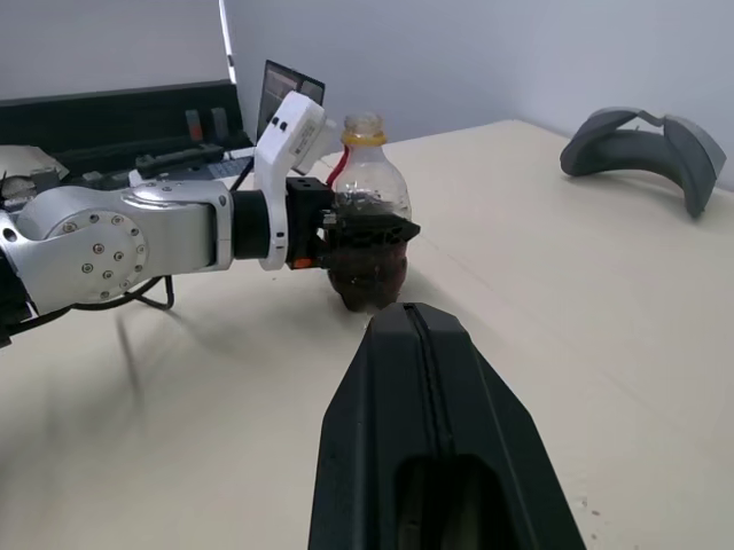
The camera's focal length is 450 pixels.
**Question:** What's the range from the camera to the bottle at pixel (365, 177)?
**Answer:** around 330 mm

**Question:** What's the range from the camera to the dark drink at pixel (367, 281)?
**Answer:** around 360 mm

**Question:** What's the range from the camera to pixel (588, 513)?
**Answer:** around 246 mm

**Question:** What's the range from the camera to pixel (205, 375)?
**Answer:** around 343 mm

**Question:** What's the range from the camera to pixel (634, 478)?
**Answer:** around 262 mm

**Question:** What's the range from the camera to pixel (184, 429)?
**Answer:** around 305 mm

